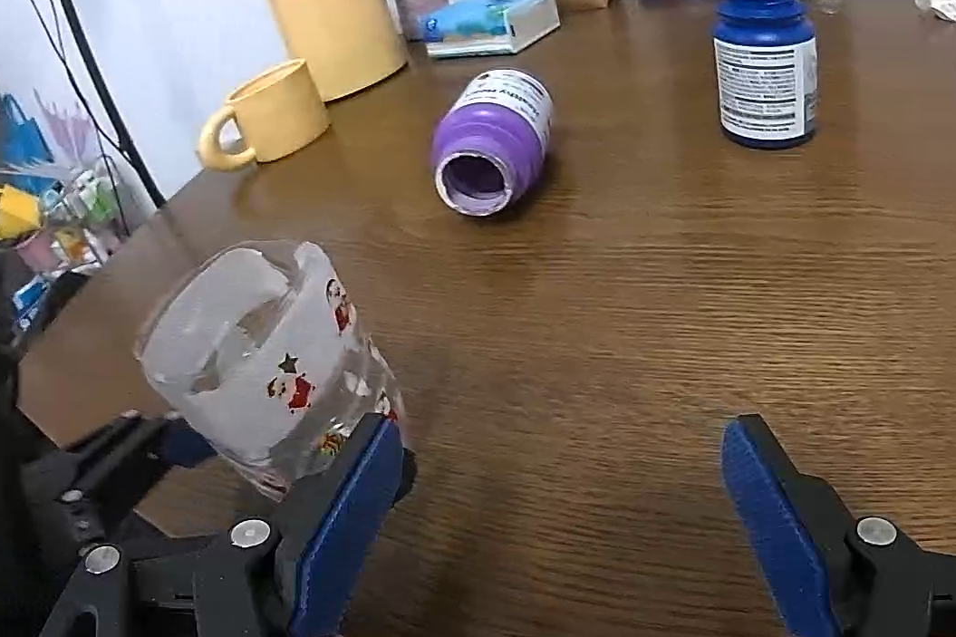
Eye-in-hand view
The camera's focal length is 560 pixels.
For the blue bottle @ <765, 68> to get to the yellow mug, it must be dragged across the image to the left.
The way the yellow mug must go, vertically in the frame, to land at the cup is down.
Measured against the cup, the blue bottle @ <765, 68> falls to the right in the image.
